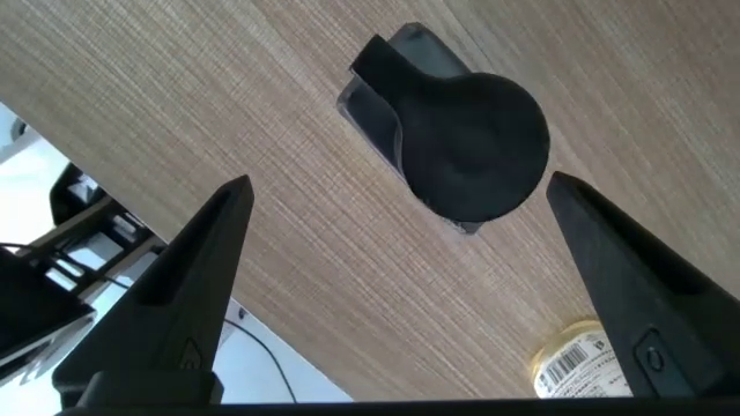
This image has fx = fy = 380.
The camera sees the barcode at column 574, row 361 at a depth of 21.8 cm.
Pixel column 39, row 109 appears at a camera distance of 20.7 cm.
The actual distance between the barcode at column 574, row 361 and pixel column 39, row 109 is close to 33.2 cm.
